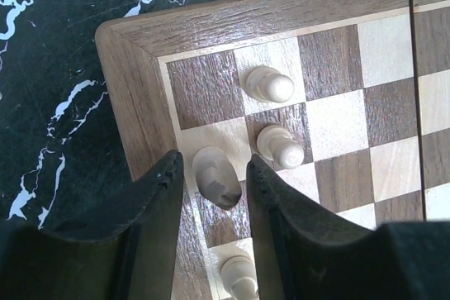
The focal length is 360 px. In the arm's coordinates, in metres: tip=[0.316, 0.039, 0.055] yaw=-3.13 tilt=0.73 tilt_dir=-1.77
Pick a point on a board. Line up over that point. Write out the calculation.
Board: pixel (406, 115)
Where the gripper would land: (213, 160)
Error right in the picture ≈ 0.101 m
Error up in the picture ≈ 0.014 m
Picture right, in the arm's axes = (cos(yaw), sin(yaw)) = (cos(-3.13), sin(-3.13)) = (-1.000, -0.012)
Picture up, in the arm's axes = (-sin(yaw), cos(yaw)) = (0.012, -1.000)
Move = error right × picture right + error up × picture up = 0.101 × (-1.000, -0.012) + 0.014 × (0.012, -1.000) = (-0.101, -0.015) m
Goal = tip + move = (0.316, 0.039) + (-0.101, -0.015) = (0.215, 0.024) m
Length of the move = √((-0.101)² + (-0.015)²) = 0.102 m
Lined up already (within 0.02 m)? 0.102 ≥ 0.02, so no
